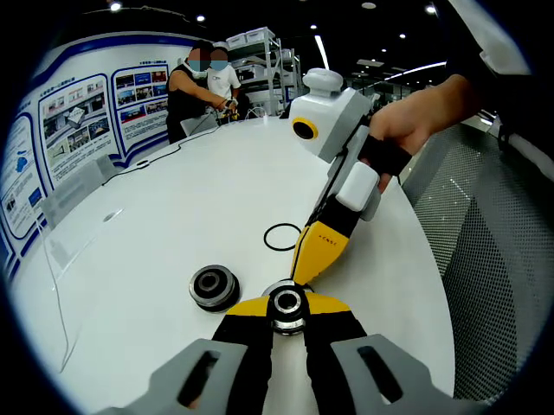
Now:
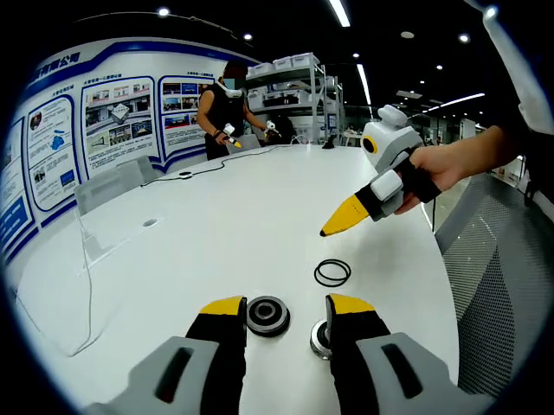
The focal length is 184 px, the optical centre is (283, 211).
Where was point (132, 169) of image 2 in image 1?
[92, 171]
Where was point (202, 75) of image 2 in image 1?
[155, 63]
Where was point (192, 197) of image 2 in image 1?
[148, 184]
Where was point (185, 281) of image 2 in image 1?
[141, 266]
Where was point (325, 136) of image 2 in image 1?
[283, 108]
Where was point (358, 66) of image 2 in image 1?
[316, 37]
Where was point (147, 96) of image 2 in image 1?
[101, 94]
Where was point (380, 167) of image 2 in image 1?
moved
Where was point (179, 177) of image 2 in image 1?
[137, 168]
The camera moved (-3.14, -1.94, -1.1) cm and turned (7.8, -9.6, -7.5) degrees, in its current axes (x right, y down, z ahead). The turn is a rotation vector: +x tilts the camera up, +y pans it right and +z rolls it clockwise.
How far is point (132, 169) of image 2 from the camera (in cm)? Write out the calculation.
Match in image 1: (92, 171)
Lens distortion: too large to triangulate
Estimated depth ≈ 70.4 cm
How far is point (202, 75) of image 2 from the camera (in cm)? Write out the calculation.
Match in image 1: (155, 63)
Lens distortion: too large to triangulate
Estimated depth ≈ 180.3 cm
